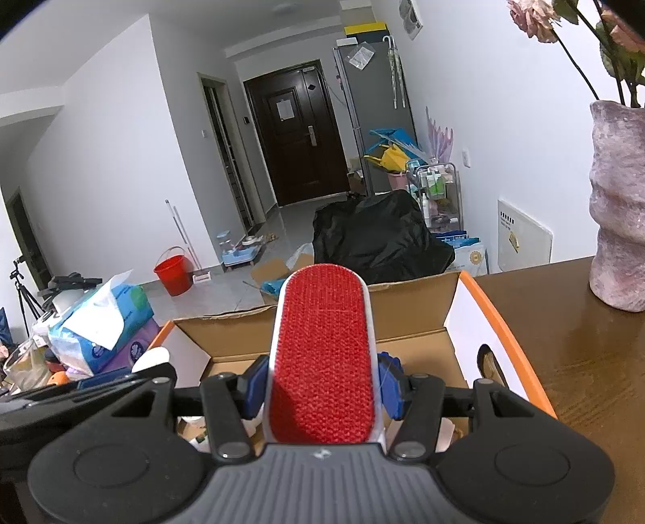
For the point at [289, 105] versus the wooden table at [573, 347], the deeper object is the point at [289, 105].
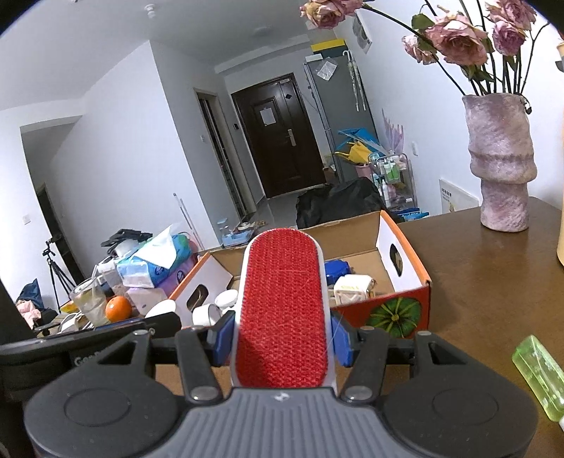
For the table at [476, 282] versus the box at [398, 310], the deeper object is the table.
